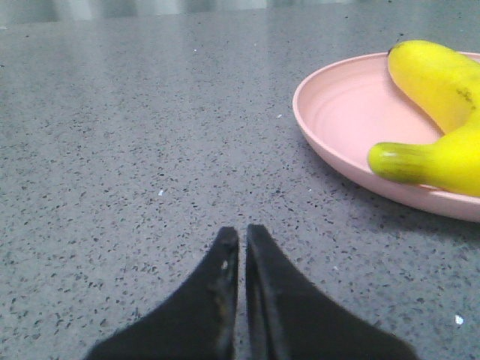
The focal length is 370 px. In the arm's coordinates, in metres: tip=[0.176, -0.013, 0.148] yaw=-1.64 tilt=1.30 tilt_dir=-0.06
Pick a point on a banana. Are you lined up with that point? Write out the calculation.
Banana: pixel (439, 120)
Spot straight below the gripper: (238, 342)
Gap right in the picture ≈ 0.130 m
Gap up in the picture ≈ 0.137 m
Picture right, in the arm's axes = (cos(yaw), sin(yaw)) = (cos(-1.64), sin(-1.64)) = (-0.069, -0.998)
Picture up, in the arm's axes = (-sin(yaw), cos(yaw)) = (0.998, -0.069)
Move = gap right × picture right + gap up × picture up = 0.130 × (-0.069, -0.998) + 0.137 × (0.998, -0.069) = (0.128, -0.139) m
Target = tip + move = (0.176, -0.013) + (0.128, -0.139) = (0.304, -0.152) m
Distance to move = √(0.128² + (-0.139)²) = 0.189 m
Lined up (within 0.02 m)? 0.189 ≥ 0.02, so no
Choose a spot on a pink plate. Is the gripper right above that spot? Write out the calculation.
Pink plate: pixel (337, 127)
Spot straight below the gripper: (238, 342)
Gap right in the picture ≈ 0.072 m
Gap up in the picture ≈ 0.156 m
Picture right, in the arm's axes = (cos(yaw), sin(yaw)) = (cos(-1.64), sin(-1.64)) = (-0.069, -0.998)
Picture up, in the arm's axes = (-sin(yaw), cos(yaw)) = (0.998, -0.069)
Move = gap right × picture right + gap up × picture up = 0.072 × (-0.069, -0.998) + 0.156 × (0.998, -0.069) = (0.151, -0.083) m
Target = tip + move = (0.176, -0.013) + (0.151, -0.083) = (0.327, -0.096) m
Distance to move = √(0.151² + (-0.083)²) = 0.172 m
Lined up (within 0.02 m)? 0.172 ≥ 0.02, so no
